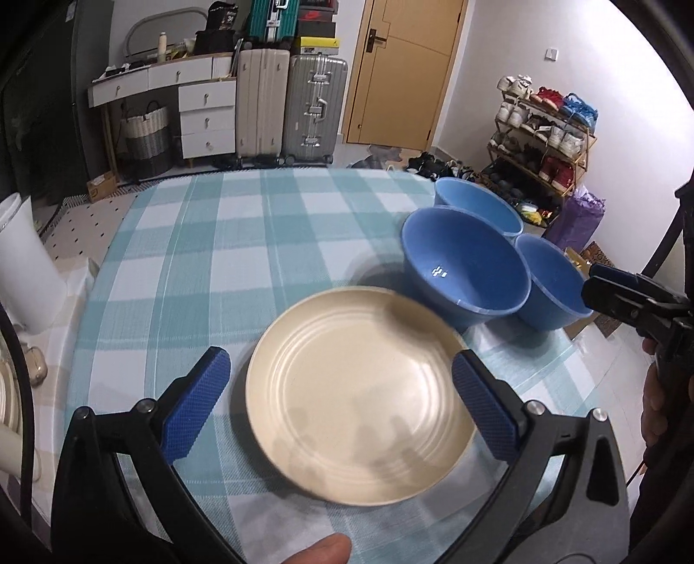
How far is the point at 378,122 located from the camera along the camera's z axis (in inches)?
97.28

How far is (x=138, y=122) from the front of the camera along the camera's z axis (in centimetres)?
125.5

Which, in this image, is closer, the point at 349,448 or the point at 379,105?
the point at 349,448

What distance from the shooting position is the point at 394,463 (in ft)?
0.696

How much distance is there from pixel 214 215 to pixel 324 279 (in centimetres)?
26.2

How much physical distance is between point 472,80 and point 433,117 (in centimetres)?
67.7

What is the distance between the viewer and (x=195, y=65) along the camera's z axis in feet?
3.808

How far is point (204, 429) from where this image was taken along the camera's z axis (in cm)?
21.2

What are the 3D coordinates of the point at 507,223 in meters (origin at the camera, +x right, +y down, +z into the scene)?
(0.346, -0.102, 0.469)

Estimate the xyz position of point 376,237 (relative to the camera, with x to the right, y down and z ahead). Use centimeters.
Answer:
(6.8, -6.6, 49.2)

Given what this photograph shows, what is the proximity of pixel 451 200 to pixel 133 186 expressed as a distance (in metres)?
2.126

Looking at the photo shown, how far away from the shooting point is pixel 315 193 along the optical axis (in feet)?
1.893

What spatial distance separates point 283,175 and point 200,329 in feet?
1.501

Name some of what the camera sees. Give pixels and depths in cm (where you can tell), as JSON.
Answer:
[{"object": "checked tablecloth", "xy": [216, 260], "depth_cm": 38.6}, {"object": "white jug", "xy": [21, 260]}, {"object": "shoe rack", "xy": [546, 139], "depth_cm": 122.0}]

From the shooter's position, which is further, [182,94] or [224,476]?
[182,94]

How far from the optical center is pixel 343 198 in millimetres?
579

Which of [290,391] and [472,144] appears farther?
[472,144]

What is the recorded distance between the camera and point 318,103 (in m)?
1.654
